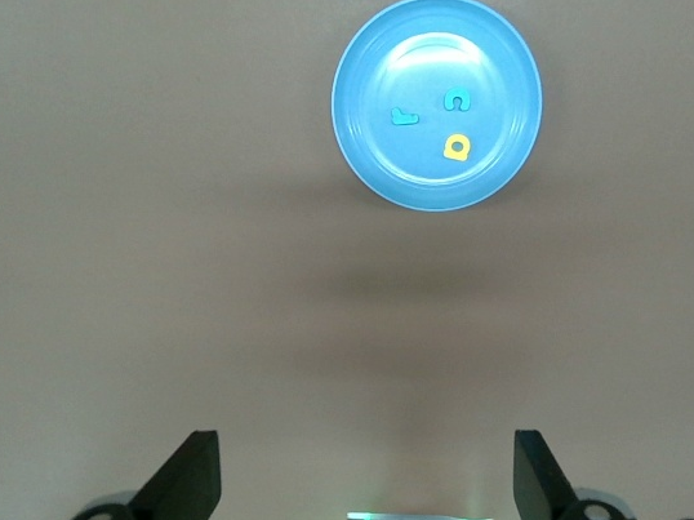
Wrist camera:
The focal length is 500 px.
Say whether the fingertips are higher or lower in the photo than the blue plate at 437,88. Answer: Lower.
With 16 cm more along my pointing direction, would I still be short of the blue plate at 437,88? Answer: Yes.
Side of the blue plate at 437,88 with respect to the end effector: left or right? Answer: Right.
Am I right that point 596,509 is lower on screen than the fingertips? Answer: Yes.
